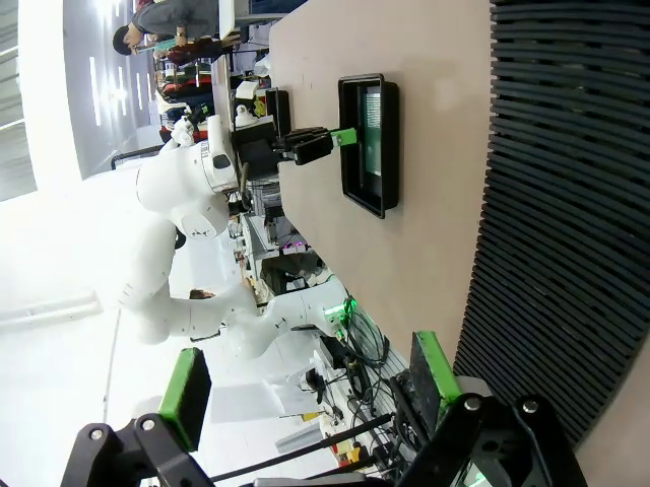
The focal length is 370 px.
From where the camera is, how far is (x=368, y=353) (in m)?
1.082

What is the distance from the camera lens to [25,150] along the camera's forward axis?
117.27 inches

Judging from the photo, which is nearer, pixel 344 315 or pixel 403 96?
pixel 403 96

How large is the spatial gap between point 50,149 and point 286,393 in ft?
12.227

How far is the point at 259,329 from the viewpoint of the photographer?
3.533 feet

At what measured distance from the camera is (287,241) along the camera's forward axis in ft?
11.236

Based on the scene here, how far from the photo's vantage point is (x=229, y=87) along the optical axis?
2.273 meters

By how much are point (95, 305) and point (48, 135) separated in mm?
2136

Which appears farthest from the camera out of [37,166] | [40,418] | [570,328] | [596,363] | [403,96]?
[37,166]

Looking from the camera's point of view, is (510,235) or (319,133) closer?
(510,235)

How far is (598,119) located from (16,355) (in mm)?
4986

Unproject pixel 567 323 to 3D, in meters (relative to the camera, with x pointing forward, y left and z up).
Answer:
(0.239, -0.188, -0.056)

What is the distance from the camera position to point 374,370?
1.054m

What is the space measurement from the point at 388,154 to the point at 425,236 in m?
0.114

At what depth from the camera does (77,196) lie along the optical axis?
3461 millimetres

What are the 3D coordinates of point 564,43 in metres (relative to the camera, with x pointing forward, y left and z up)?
(0.186, -0.164, 0.143)

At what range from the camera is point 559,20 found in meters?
0.182
